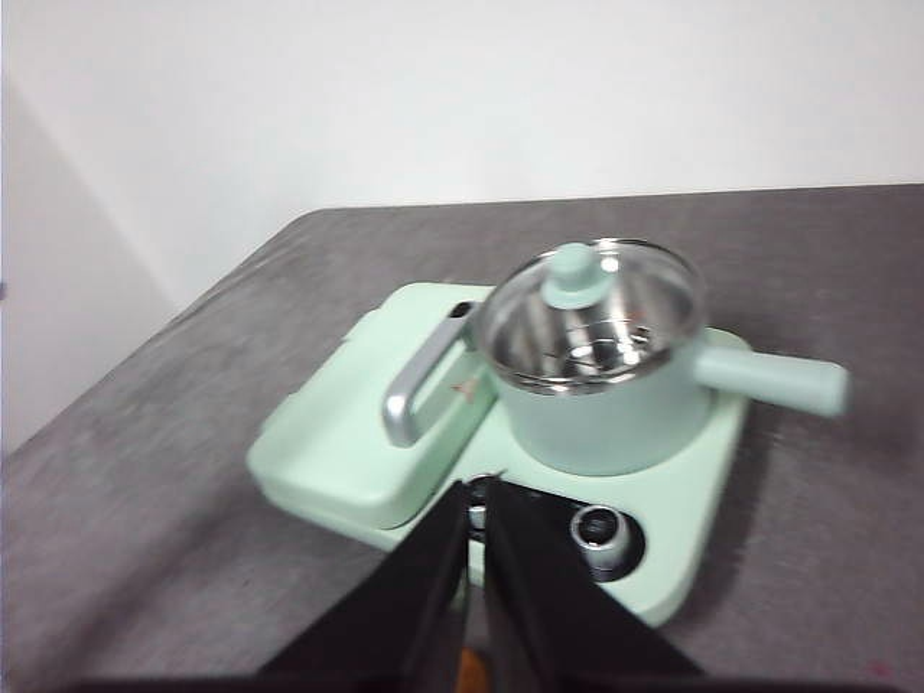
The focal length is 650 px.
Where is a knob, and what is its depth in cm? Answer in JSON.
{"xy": [601, 533], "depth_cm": 39.5}
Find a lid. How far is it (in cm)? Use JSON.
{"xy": [592, 314], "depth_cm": 43.0}
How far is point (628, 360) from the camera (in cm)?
40.2
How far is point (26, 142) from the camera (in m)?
1.283
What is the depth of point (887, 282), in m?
0.584
